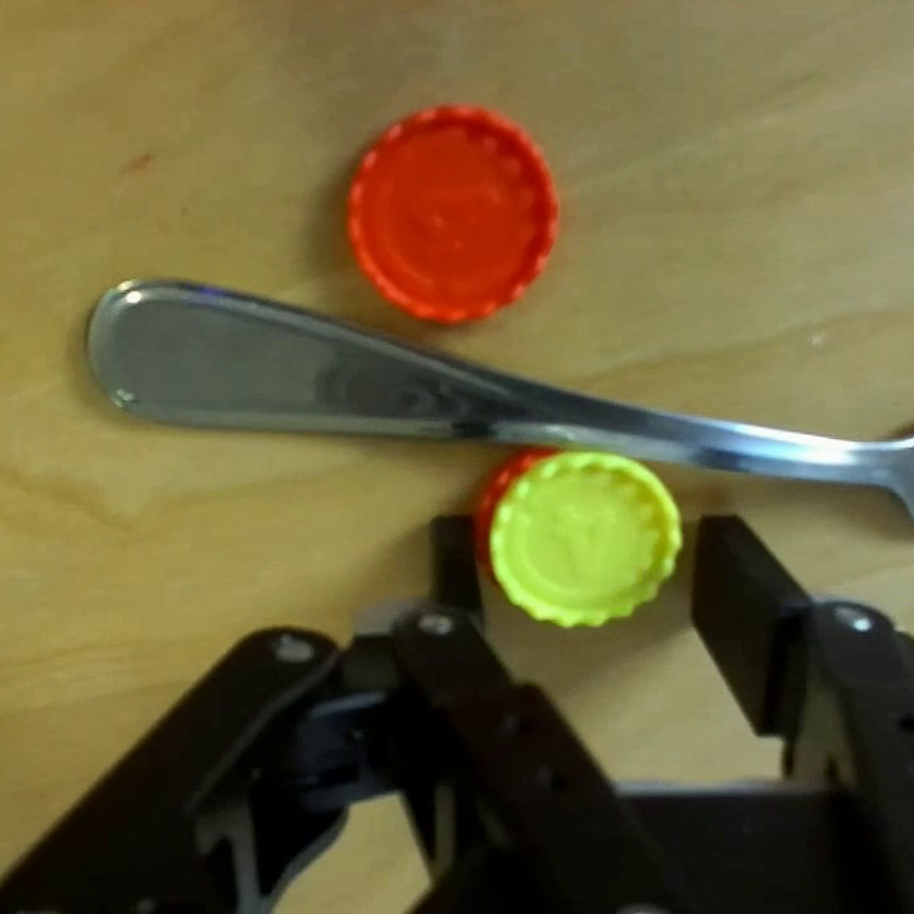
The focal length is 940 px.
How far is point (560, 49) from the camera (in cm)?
13.8
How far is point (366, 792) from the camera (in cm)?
12.1
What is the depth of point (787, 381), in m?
0.158
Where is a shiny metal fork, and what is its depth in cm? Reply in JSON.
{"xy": [660, 433], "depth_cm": 15.4}
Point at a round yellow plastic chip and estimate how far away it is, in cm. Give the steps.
Position in the image: (587, 539)
Edge pixels: (474, 538), (682, 538)
Apparent size = 682 - 474 = 208 px
Real size: about 3.5 cm
Depth = focal length * real size / apparent size = 940 * 3.5 / 208 = 15.8 cm
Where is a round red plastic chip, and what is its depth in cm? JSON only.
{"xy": [496, 488], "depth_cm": 16.1}
